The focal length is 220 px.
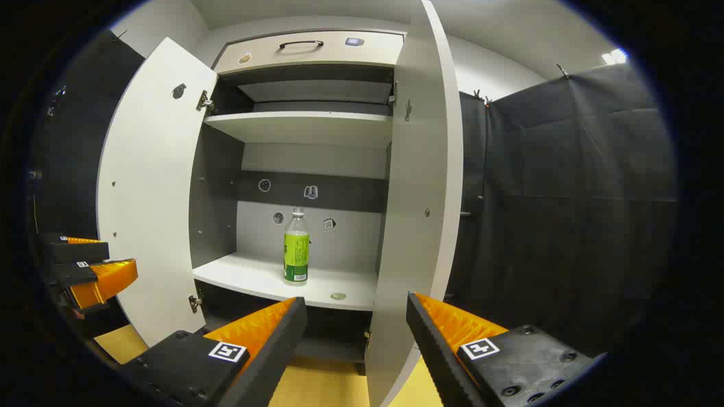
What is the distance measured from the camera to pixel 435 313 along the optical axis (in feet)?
0.36

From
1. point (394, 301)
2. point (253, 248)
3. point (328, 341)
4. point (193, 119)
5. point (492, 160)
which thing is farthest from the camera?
point (492, 160)

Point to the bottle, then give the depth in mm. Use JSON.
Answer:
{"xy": [297, 250], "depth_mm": 483}

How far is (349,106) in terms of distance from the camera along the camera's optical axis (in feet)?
2.27

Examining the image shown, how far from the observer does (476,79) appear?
1.32 metres

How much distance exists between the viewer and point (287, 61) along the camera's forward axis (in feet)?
1.31

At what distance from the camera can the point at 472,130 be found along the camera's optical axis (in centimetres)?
110.6

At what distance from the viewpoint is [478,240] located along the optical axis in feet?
3.55

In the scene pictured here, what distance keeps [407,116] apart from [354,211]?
1.538ft

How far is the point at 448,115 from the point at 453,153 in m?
0.04

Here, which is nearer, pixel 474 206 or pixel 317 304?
pixel 317 304

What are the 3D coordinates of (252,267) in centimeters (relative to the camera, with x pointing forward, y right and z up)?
(56.3, -32.0, -21.6)

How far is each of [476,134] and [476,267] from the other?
861 millimetres

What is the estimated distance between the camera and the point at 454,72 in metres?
0.16

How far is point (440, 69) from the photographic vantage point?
16.4 centimetres

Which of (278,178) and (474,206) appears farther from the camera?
(474,206)

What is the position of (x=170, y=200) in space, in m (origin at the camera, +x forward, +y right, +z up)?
(0.323, -0.392, 0.005)

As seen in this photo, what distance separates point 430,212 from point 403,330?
0.15m
